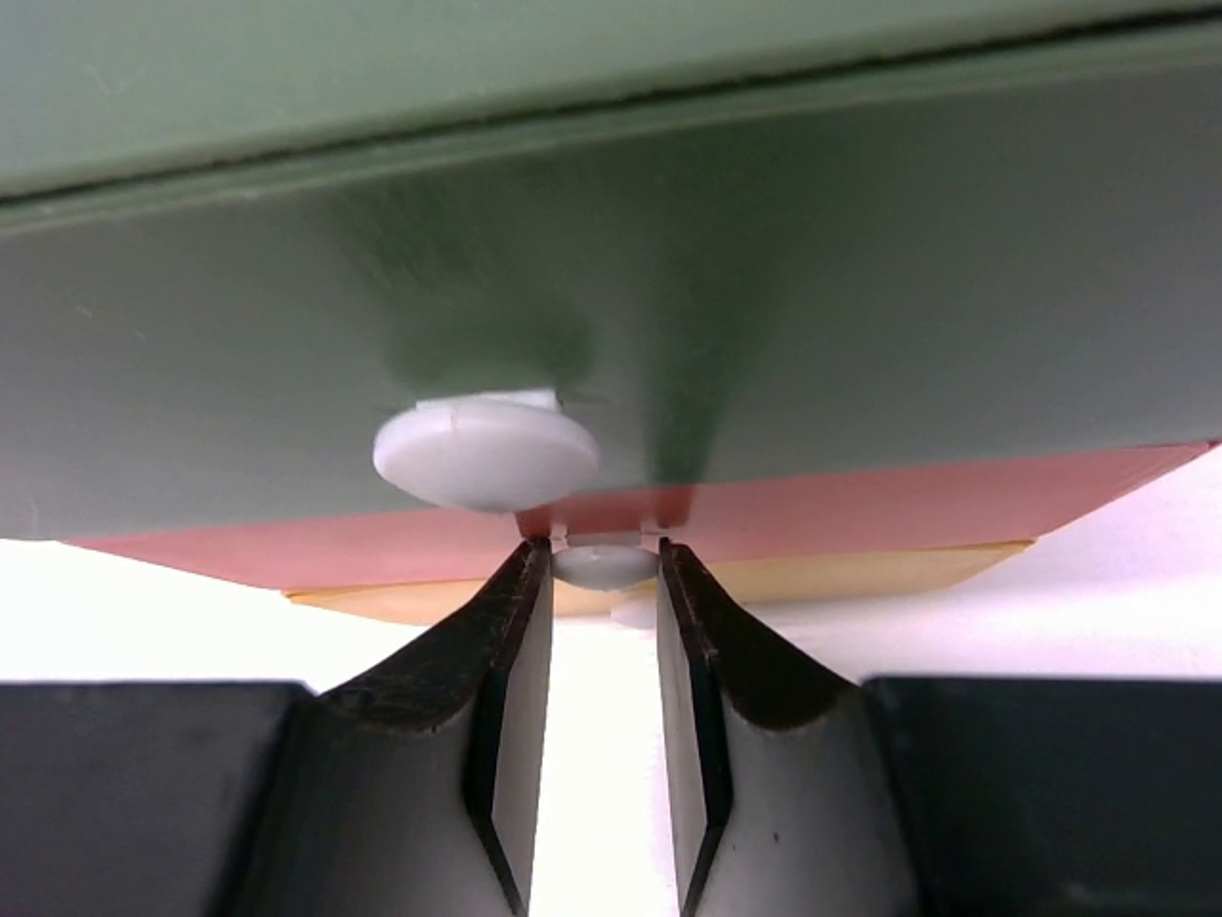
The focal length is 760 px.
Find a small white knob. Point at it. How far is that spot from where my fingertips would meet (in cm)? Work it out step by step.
Where the fingertips would meet: pixel (604, 561), depth: about 14.9 cm
Small white knob: pixel (499, 449), depth: about 6.8 cm
Forward = object depth - fingertip depth = 6.8 - 14.9 = -8.1 cm
Right of the fingertips: about -1.0 cm
Down from the fingertips: about -2.1 cm
Straight-line distance = sqrt(forward^2 + right^2 + down^2) = sqrt((-8.1)^2 + (-1.0)^2 + (-2.1)^2) = 8.4 cm
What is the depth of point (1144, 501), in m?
0.237
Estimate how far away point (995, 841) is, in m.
0.029
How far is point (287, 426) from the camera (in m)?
0.080
